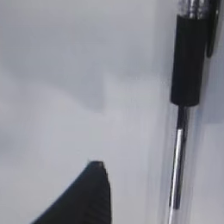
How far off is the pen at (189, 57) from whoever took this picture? 134 millimetres
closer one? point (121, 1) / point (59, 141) point (121, 1)
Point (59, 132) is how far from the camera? 168 millimetres
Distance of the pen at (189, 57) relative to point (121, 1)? 30 millimetres
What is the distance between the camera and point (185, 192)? 164 millimetres
